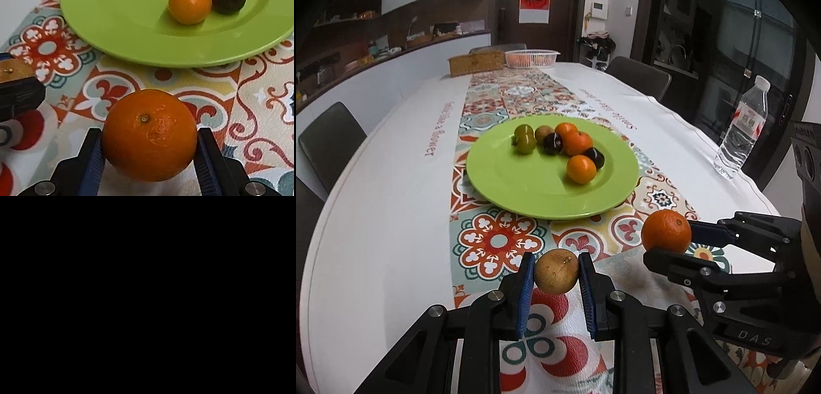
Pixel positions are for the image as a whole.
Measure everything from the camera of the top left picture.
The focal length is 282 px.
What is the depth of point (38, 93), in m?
0.137
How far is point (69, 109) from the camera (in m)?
0.179
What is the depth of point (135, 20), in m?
0.220
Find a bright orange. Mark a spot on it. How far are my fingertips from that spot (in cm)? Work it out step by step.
Where the fingertips would meet: at (152, 137), depth ≈ 12.9 cm
Bright orange: at (150, 141), depth ≈ 9.9 cm
Ahead = object depth - fingertip depth = 9.9 - 12.9 = -3.0 cm
Right of the fingertips ≈ -0.1 cm
Down from the fingertips ≈ -0.7 cm
Distance = √(ahead² + right² + down²) = √((-3.0)² + (-0.1)² + (-0.7)²) = 3.1 cm
